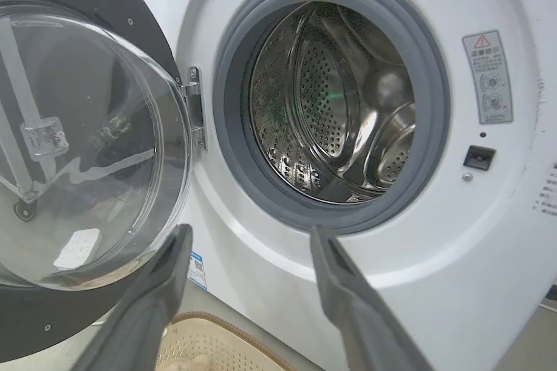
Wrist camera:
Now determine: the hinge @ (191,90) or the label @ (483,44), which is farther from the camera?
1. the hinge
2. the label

1. the hinge

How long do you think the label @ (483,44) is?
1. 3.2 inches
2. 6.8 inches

1. 3.2 inches

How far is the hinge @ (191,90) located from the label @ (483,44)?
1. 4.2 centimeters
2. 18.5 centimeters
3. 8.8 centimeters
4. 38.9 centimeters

4. 38.9 centimeters

